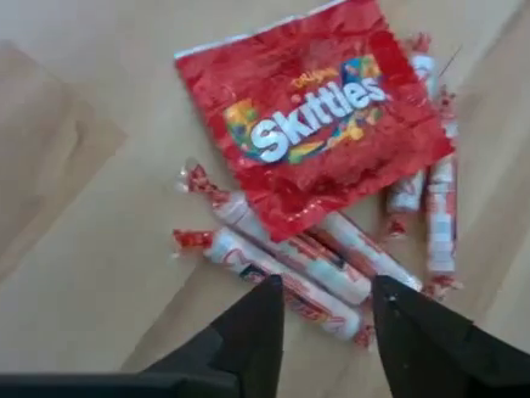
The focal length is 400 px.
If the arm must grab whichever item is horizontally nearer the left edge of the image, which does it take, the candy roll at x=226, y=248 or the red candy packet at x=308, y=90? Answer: the candy roll
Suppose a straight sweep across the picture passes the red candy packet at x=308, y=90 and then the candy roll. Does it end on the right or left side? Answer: left
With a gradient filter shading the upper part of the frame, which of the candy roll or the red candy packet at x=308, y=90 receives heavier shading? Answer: the red candy packet
